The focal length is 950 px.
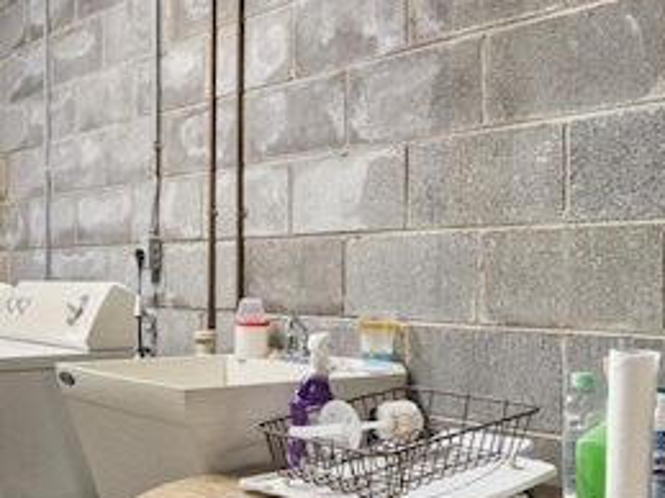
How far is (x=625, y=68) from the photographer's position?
1.80 metres

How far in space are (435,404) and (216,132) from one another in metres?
1.05

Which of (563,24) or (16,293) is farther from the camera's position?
(16,293)

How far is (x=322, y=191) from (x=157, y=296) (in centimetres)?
79

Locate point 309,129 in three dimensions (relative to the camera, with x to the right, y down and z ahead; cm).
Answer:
(-6, -30, 241)

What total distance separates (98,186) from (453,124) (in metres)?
1.54

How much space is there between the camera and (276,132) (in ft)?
8.26

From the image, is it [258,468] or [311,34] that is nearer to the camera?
[258,468]

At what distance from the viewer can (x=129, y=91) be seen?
306 cm

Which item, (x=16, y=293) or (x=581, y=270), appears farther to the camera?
(x=16, y=293)

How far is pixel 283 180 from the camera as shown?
97.9 inches

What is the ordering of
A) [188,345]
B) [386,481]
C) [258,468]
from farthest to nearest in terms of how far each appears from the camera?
1. [188,345]
2. [258,468]
3. [386,481]

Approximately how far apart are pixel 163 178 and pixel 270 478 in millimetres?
1497

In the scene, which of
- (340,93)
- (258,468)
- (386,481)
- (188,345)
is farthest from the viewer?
(188,345)

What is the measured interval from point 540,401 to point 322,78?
95cm

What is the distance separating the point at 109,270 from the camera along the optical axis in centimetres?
314

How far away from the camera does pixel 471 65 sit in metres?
2.04

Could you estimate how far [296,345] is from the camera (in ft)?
7.87

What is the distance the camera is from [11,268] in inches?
146

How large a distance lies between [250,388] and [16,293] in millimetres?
1448

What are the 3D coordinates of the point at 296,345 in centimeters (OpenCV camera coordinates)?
(-10, 24, 240)

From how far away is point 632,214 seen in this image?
178 centimetres

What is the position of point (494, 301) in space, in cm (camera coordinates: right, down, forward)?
(32, 11, 199)
